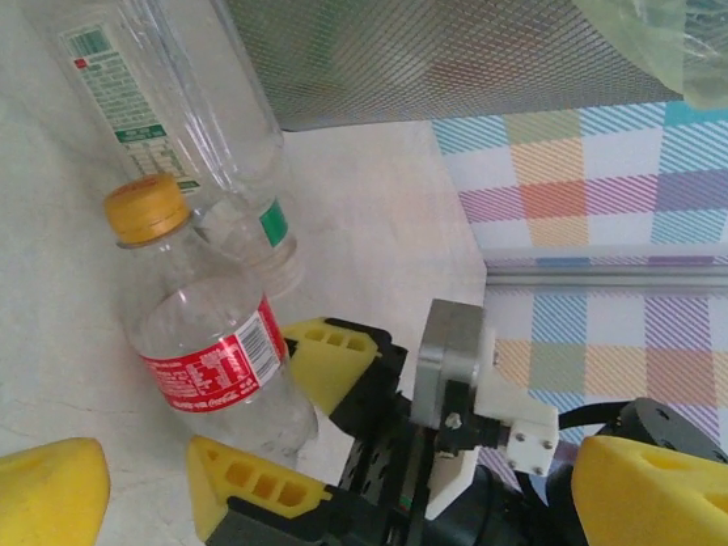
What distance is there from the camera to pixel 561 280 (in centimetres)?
92.5

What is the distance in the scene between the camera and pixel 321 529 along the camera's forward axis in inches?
7.40

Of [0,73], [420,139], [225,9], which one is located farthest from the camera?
[420,139]

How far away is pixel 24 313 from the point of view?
0.185m

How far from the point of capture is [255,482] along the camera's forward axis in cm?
19.9

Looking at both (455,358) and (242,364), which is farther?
(242,364)

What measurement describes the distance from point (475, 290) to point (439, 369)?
69.1 centimetres

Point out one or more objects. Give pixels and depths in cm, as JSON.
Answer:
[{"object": "green-and-white label", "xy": [121, 97], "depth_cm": 19.0}]

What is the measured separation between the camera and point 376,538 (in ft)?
0.628

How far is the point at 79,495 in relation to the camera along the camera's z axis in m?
0.081

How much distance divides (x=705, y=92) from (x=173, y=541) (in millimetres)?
304

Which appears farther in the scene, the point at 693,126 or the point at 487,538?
the point at 693,126

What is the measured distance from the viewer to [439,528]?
0.221m

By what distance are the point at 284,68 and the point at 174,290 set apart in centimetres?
11.2

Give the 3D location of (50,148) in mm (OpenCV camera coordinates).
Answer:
(-123, -49, 194)

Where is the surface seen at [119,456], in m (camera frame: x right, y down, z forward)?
(-0.110, 0.082, 0.224)

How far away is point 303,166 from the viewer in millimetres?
365

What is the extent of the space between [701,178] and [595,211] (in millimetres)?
138
